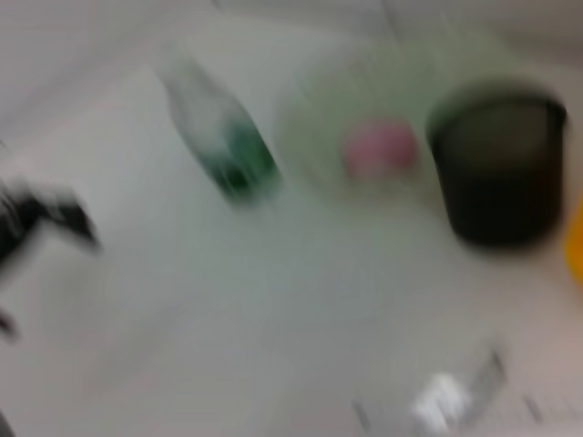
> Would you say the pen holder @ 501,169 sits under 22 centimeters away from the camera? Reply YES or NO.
NO
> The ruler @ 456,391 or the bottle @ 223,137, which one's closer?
the ruler
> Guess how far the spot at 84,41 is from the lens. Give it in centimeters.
84.1 centimeters
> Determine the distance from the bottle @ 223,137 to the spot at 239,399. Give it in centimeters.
20.5 centimeters
